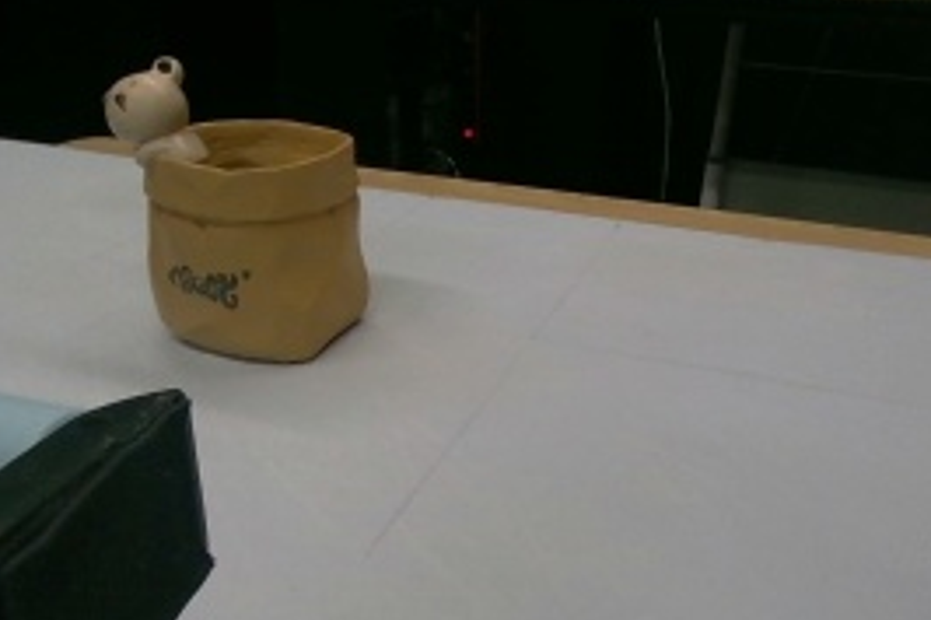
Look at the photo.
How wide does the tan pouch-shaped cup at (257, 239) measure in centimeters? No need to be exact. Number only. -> 8
